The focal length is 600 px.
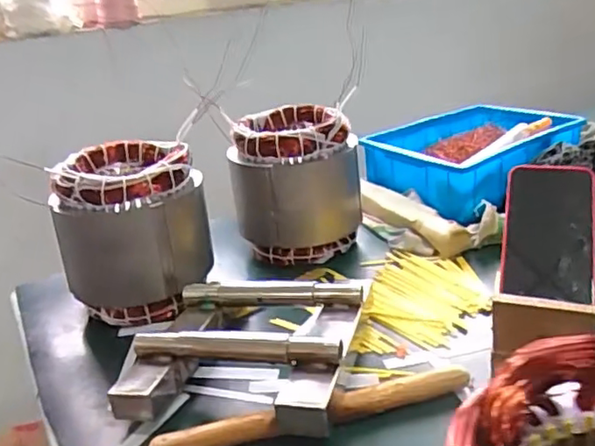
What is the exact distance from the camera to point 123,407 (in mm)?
475

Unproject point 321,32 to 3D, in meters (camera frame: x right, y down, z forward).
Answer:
(0.051, -0.416, 1.281)

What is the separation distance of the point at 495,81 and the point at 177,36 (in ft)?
3.291

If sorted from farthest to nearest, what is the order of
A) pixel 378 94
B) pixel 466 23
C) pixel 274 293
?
1. pixel 378 94
2. pixel 466 23
3. pixel 274 293

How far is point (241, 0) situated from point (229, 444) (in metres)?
1.039

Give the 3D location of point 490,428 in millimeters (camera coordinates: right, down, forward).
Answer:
(75, 79, 238)

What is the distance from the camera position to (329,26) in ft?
4.166

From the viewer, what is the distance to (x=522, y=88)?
67.89 inches

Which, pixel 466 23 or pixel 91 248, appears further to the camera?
pixel 466 23

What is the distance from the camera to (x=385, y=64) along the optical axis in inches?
63.03

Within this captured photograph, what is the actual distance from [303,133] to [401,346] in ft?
0.811

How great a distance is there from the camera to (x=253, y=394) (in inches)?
20.27

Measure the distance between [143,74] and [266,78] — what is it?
0.360m

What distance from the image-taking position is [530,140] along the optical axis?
0.796 m

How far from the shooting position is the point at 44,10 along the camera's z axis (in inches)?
38.58

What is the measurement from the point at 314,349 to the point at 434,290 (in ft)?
0.657

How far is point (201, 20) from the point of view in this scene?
3.745 feet

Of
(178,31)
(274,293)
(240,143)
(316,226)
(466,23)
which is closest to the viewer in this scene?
(274,293)

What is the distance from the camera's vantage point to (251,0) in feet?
4.169

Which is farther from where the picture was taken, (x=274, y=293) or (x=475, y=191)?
(x=475, y=191)

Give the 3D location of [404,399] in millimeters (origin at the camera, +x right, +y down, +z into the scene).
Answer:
(83, 136, 474)

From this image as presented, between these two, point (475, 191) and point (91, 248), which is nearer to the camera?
point (91, 248)

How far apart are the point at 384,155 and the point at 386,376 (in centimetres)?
38.9
